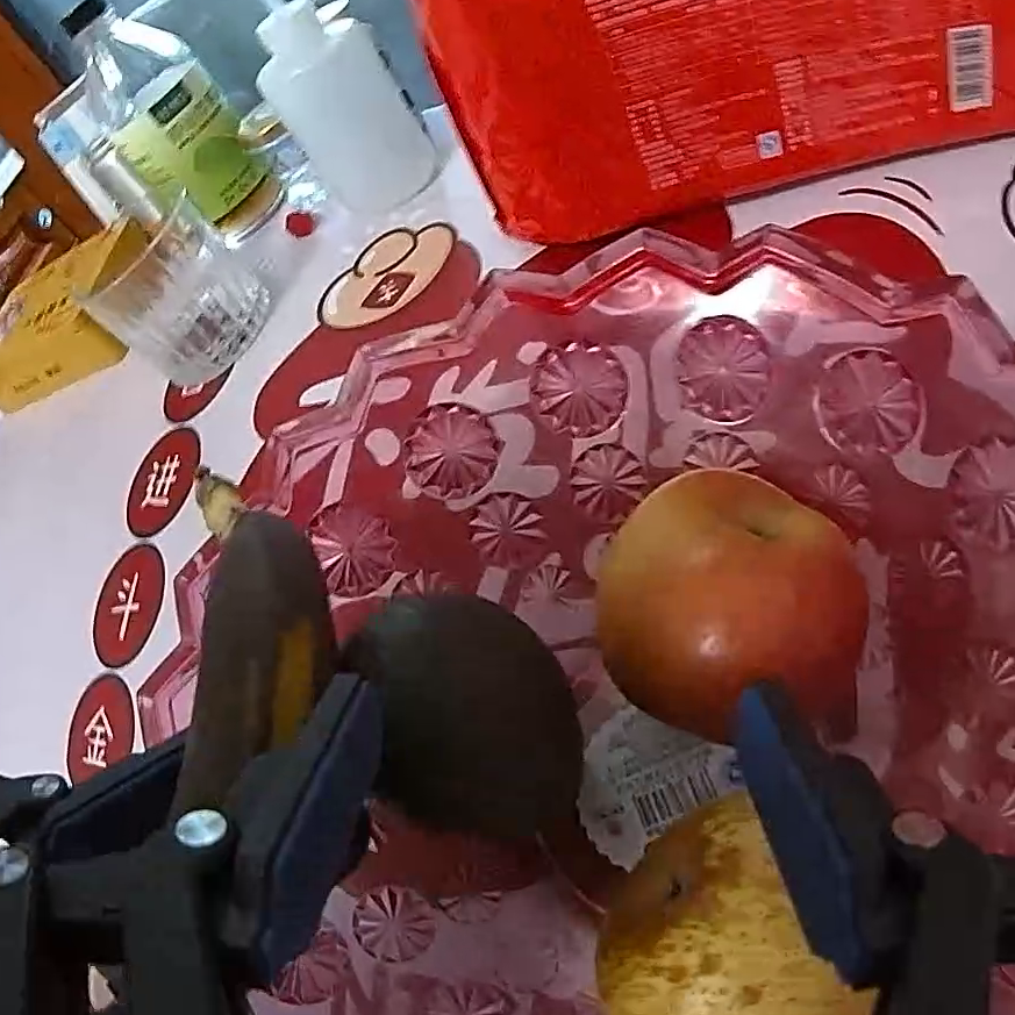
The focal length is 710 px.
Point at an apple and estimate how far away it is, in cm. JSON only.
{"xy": [730, 598], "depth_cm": 14.8}
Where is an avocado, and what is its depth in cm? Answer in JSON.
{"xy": [474, 714], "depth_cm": 14.0}
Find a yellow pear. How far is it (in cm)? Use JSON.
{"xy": [719, 970], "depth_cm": 10.9}
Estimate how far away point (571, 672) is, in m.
0.213
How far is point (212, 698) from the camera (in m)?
0.121
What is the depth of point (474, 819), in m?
0.139
